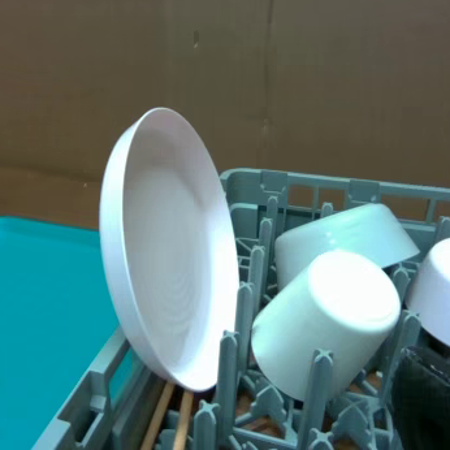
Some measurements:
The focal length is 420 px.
Determine the displacement, expressed in the gripper frame, that brings the fingertips to the dish rack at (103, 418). [m]
left 0.043 m / down 0.107 m / forward 0.075 m
What is the projected distance from the fingertips to the plate at (169, 250) along the approach direction, in m?
0.193 m
How far should you strafe to line up with the plate at (169, 250), in m?
left 0.016 m
Find the distance between the white cup at (333, 312) and the camera. [m]
0.229 m
Which side would I find the white cup at (333, 312) on relative to my fingers, left or right?
right
